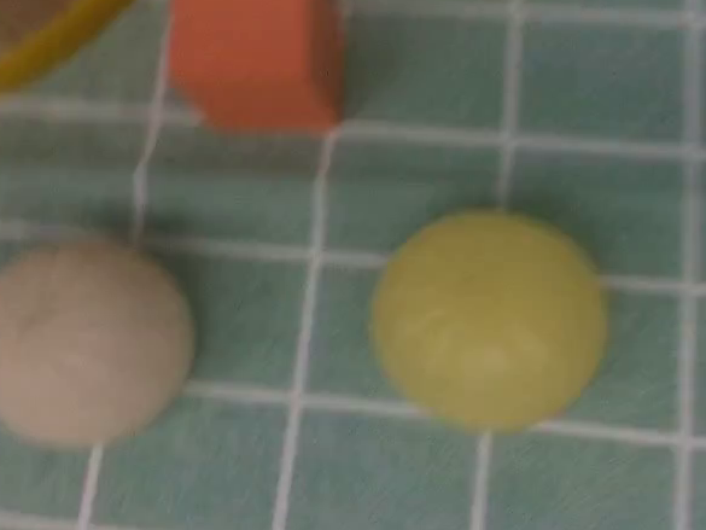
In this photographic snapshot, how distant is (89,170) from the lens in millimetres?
319

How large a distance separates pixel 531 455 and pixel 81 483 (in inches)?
4.55

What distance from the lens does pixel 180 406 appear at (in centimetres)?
29.1

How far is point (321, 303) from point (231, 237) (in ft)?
0.106

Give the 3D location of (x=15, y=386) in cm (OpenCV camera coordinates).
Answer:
(-7.8, 2.9, 26.7)

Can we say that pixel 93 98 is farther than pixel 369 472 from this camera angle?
Yes

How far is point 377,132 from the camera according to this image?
0.997 ft

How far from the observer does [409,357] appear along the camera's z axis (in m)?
0.249

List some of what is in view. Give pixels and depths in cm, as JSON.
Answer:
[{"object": "beige bun", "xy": [77, 343], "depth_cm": 26.3}, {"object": "yellow bun", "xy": [489, 318], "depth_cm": 24.0}]

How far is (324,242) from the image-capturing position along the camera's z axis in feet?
0.973

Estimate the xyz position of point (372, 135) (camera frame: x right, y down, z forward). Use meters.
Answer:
(0.005, -0.035, 0.304)

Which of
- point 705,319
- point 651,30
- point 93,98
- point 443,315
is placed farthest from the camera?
point 93,98

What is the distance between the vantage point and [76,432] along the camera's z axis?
0.272 m

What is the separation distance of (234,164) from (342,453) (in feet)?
0.285

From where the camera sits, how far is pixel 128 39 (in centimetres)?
33.1

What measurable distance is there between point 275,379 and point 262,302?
0.85 inches

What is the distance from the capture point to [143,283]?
27.4 cm
